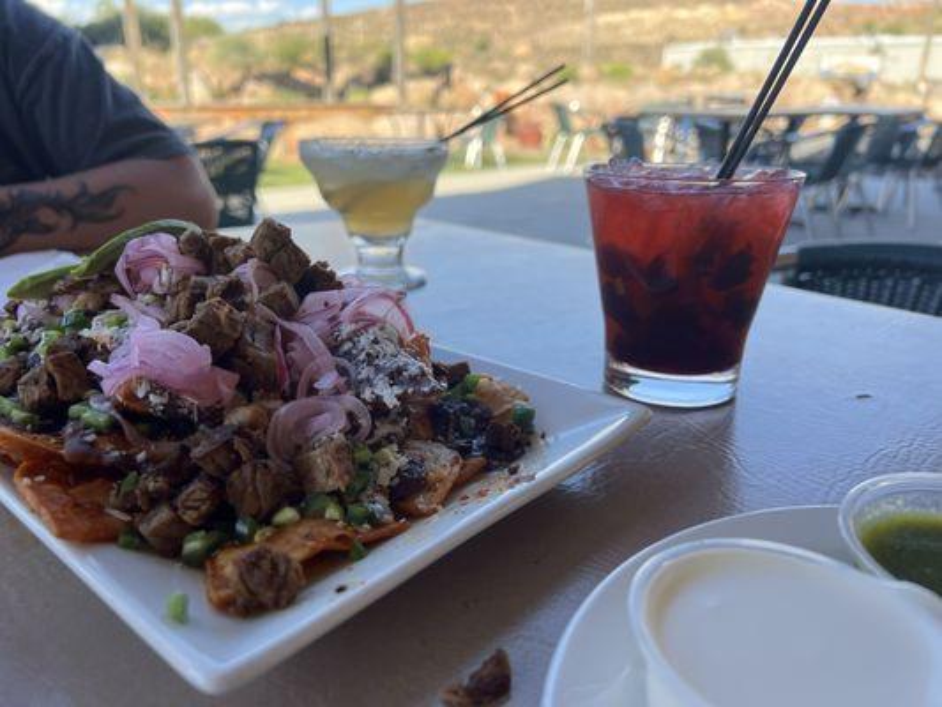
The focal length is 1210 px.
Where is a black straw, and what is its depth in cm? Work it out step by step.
Pixel: (511, 103)
Edges: (440, 140), (564, 68)
Apparent size = sqrt((564 - 440)^2 + (140 - 68)^2) = 143 px
Real size ≈ 8.4 cm
Depth = focal length * real size / apparent size = 1210 * 8.4 / 143 = 71.1 cm
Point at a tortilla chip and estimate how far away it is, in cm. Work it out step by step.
Pixel: (292, 547)
Edges: (207, 580), (407, 522)
Apparent size = sqrt((407 - 207)^2 + (580 - 522)^2) = 208 px
Real size ≈ 7.3 cm
Depth = focal length * real size / apparent size = 1210 * 7.3 / 208 = 42.5 cm
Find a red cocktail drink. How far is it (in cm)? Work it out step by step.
Pixel: (683, 273)
Edges: (661, 403), (700, 168)
Apparent size = sqrt((700 - 661)^2 + (403 - 168)^2) = 238 px
Real size ≈ 11.0 cm
Depth = focal length * real size / apparent size = 1210 * 11.0 / 238 = 55.9 cm
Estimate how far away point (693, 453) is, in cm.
53.5
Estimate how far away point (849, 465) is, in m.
0.528
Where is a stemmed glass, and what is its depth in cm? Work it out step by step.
Pixel: (377, 197)
Edges: (359, 138), (403, 288)
Apparent size = sqrt((403 - 359)^2 + (288 - 138)^2) = 156 px
Real size ≈ 9.7 cm
Depth = focal length * real size / apparent size = 1210 * 9.7 / 156 = 75.2 cm
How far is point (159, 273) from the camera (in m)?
0.519
